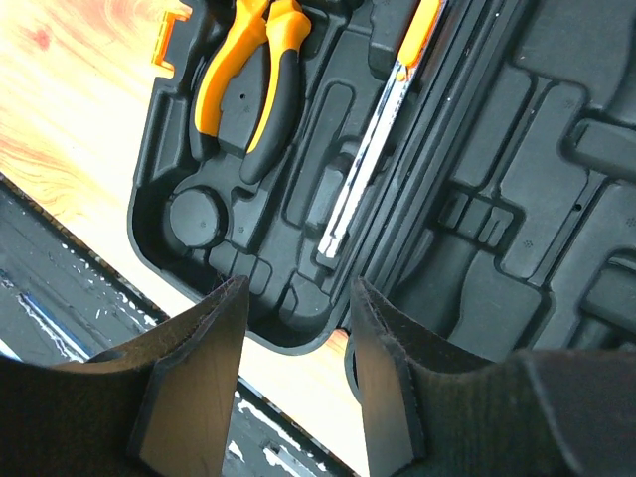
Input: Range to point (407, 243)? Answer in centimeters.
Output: 17.4
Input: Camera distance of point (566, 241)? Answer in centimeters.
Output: 15.5
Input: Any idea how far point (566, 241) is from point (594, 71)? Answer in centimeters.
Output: 6.8
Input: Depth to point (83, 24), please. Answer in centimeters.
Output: 27.1
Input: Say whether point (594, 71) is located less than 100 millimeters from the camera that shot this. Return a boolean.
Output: false
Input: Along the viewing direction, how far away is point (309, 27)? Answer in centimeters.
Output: 19.4
